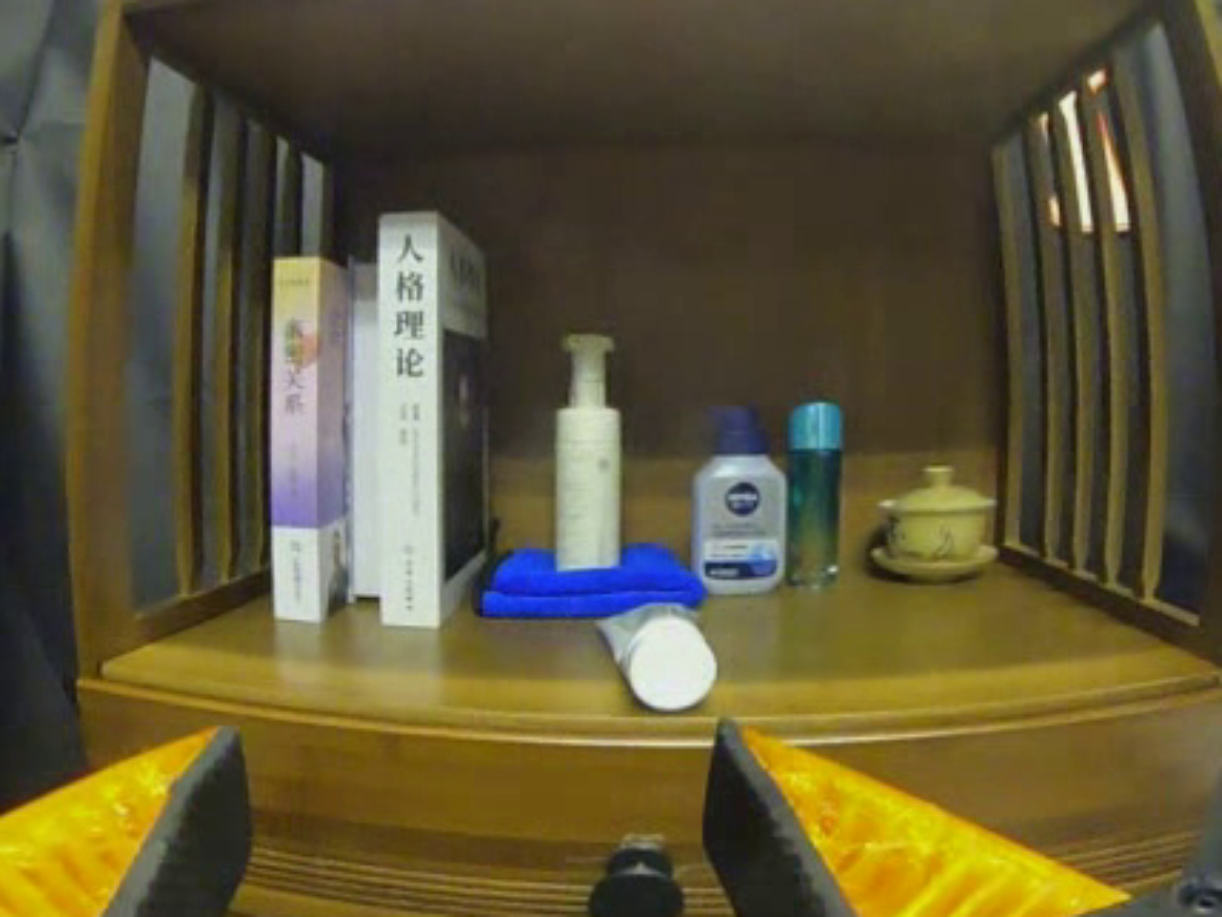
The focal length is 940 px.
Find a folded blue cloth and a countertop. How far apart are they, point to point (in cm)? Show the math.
Folded blue cloth: pixel (589, 584), depth ~ 53.9 cm
Countertop: pixel (932, 638), depth ~ 43.7 cm
Offset in the image plane ~ 17.5 cm
Depth offset = 53.9 - 43.7 = 10.2 cm
Straight-line distance = sqrt(offset in the image plane**2 + depth offset**2) = sqrt(17.5**2 + 10.2**2) = 20.3 cm
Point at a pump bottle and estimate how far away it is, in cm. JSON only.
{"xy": [589, 452], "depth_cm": 60.7}
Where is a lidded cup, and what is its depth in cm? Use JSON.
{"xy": [937, 518], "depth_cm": 56.7}
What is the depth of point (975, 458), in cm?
64.8
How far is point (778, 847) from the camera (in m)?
0.105
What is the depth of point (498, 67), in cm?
54.3
